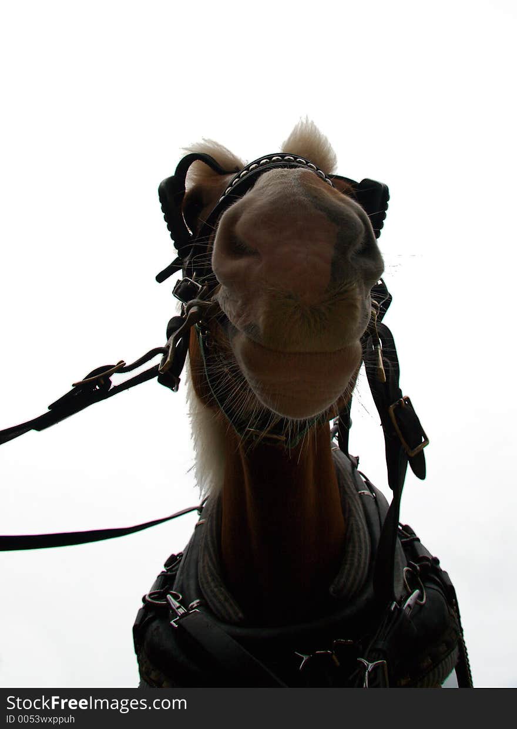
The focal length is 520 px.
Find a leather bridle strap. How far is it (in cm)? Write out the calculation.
Position in the image: (396, 449)
Edges: (385, 324), (393, 598)
Apparent size = √((393 − 385)² + (598 − 324)²) = 274 px
Real size ≈ 51.6 cm
Distance from the camera = focal length × real size / apparent size = 520 × 51.6 / 274 = 97.9 cm
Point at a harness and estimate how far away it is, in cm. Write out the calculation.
Position in the image: (308, 644)
Edges: (136, 641), (457, 615)
Apparent size = √((457 − 136)² + (641 − 615)²) = 322 px
Real size ≈ 57.4 cm
Distance from the camera = focal length × real size / apparent size = 520 × 57.4 / 322 = 92.7 cm
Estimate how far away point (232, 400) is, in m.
0.884
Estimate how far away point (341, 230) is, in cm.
67.9
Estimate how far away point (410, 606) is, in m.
0.950
